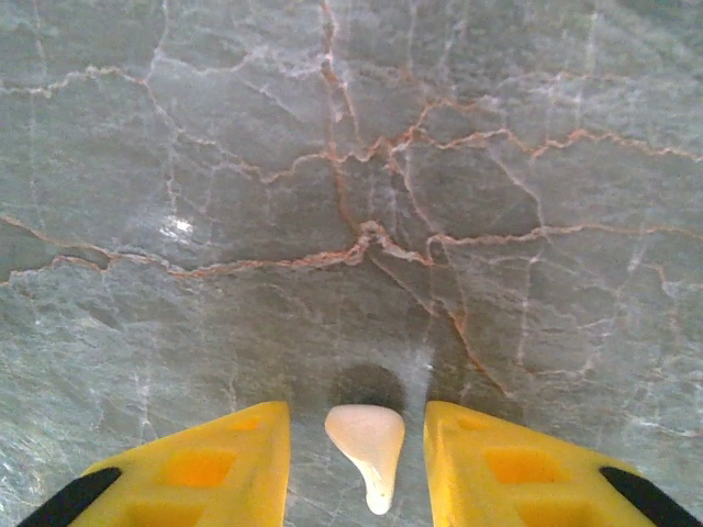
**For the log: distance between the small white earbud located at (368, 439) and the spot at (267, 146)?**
roughly 60 mm

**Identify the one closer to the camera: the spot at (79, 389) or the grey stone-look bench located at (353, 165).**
the grey stone-look bench located at (353, 165)

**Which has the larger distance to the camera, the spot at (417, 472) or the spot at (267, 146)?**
The spot at (417, 472) sits farther back.

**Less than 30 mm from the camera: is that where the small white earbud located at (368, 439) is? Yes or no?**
No.

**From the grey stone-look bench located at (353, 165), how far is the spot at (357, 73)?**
Straight line: 15 mm.

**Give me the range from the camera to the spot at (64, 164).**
The camera is 80 mm from the spot at (64, 164).

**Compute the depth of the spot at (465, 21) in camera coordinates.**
Its depth is about 62 mm.

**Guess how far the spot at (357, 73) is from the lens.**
It's about 67 mm away.

